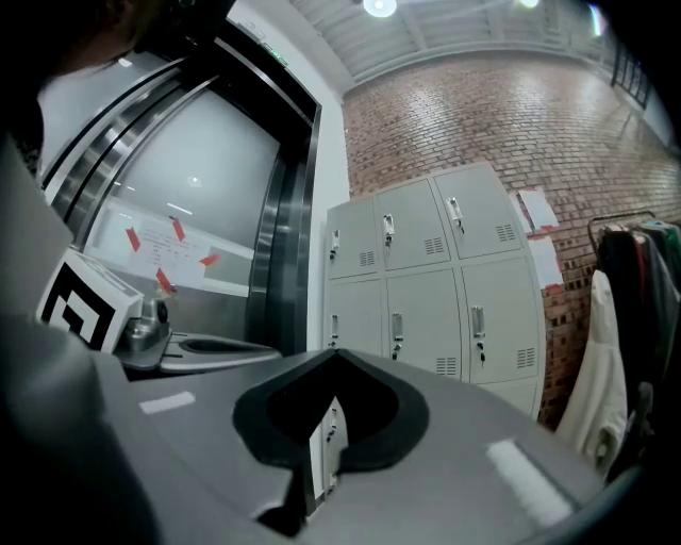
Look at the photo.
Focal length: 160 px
How far away from the viewer does the lockers at pixel (427,287) sit?
Estimated at 55.5 cm.
Which sits further from the lens, the point at (198,225) or the point at (253,262)?
The point at (253,262) lies farther out.
How far is the point at (244,148) from the point at (365,170)?
About 106.3 cm.
What is the true 3D distance from the lockers at pixel (427,287) to the point at (198,225)?
Roughly 94.9 cm in a straight line.
the point at (203,282) further than 27 cm from cam
(yes/no)
Yes
